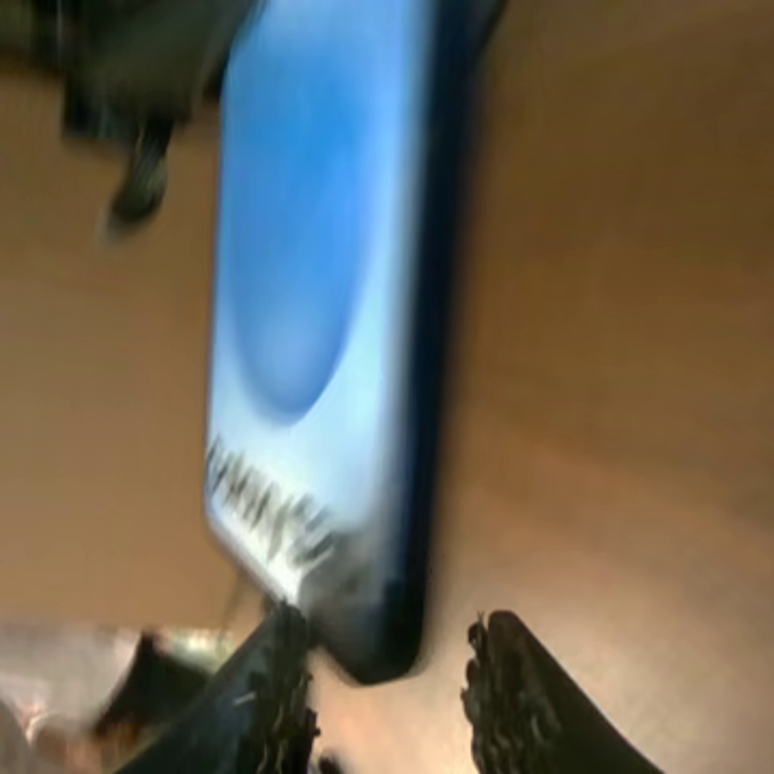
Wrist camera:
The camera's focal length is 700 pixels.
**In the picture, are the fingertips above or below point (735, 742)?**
Above

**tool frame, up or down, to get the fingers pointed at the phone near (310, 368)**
Up

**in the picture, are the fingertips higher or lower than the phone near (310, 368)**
Lower

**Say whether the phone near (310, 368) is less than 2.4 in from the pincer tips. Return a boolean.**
True

